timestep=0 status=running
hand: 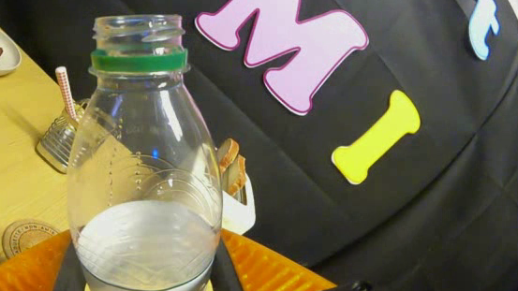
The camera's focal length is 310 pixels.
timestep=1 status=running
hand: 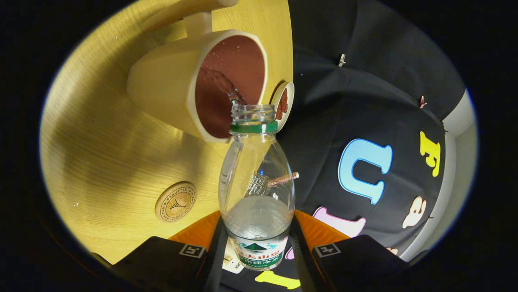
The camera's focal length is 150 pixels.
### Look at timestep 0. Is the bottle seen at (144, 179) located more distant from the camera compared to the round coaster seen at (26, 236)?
nope

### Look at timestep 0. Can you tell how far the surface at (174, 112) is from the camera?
The surface at (174, 112) sits about 89 mm away.

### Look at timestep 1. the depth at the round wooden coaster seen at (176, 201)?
About 205 mm from the camera.

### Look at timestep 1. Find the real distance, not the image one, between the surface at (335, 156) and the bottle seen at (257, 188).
About 644 mm, straight-line.

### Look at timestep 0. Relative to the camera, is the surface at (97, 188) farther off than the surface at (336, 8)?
nope

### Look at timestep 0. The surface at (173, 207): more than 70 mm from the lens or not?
yep

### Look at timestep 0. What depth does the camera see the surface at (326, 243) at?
Its depth is about 918 mm.

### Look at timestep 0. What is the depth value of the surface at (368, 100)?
Roughly 761 mm.

